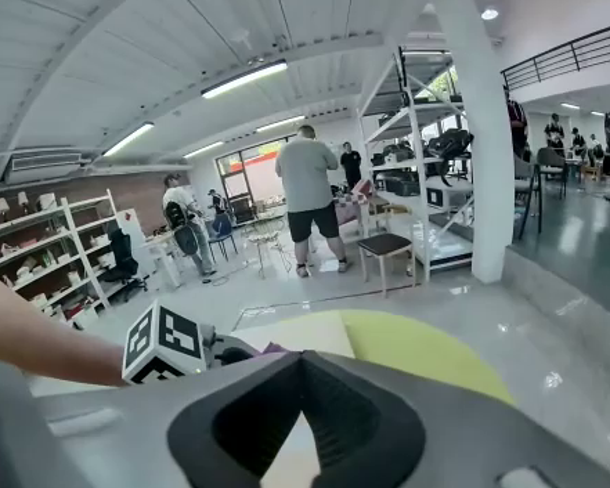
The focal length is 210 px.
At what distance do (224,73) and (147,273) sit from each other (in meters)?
3.817

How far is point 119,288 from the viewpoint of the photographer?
286.6 cm

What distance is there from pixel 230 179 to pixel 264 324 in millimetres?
3925

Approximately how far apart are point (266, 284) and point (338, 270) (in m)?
0.842

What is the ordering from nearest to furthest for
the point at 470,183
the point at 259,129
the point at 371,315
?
the point at 371,315 < the point at 470,183 < the point at 259,129

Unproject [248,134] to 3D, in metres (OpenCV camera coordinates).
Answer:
(-1.275, -2.469, 4.337)

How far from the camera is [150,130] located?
309.8 cm

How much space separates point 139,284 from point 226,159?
3205 millimetres

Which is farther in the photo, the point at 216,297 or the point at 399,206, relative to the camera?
the point at 216,297

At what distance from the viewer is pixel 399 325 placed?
415 millimetres

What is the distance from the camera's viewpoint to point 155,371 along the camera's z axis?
0.505 feet

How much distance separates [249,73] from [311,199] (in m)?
1.777

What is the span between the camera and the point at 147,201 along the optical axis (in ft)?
14.377

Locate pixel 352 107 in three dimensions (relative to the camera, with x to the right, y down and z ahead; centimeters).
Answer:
(113.2, -332.0, 449.7)

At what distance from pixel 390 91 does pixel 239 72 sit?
78.52 inches

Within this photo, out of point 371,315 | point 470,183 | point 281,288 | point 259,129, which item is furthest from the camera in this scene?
point 259,129

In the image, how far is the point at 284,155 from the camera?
1.887 m

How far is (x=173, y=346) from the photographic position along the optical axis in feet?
0.565

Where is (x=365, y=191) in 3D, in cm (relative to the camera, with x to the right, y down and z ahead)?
(90.9, -78.9, 301.6)

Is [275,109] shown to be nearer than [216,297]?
No

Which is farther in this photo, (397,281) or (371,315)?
(397,281)

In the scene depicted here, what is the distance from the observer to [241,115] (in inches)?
155.66

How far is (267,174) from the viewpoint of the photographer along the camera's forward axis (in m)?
4.600
